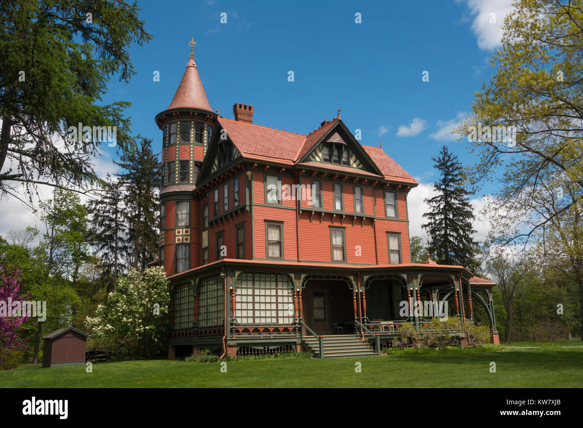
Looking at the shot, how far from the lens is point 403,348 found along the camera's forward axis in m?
24.4

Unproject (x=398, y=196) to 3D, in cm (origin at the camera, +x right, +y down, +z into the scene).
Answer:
(771, -128, 3406)

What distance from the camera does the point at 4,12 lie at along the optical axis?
1146cm

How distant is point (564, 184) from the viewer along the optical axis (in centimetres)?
1720

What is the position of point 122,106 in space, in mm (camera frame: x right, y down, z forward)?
(-4753, -3028, 13266)

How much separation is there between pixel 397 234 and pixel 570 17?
60.9 feet

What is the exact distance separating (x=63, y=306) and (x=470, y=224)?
41.1m

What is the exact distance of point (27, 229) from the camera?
48.3m

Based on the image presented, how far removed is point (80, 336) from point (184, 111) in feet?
55.4

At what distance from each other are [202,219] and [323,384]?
22814mm

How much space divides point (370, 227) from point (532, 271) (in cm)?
1182

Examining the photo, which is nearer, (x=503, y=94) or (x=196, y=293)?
(x=503, y=94)

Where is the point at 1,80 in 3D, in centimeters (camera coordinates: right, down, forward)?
(-691, -319, 1124)

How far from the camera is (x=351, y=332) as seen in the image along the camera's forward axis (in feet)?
96.8

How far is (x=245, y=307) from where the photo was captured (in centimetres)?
2458

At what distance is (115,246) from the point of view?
47.5 m

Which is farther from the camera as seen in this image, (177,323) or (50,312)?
(50,312)

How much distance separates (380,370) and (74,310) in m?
44.3

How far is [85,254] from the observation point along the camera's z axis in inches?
1933

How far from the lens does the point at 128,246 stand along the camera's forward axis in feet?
157
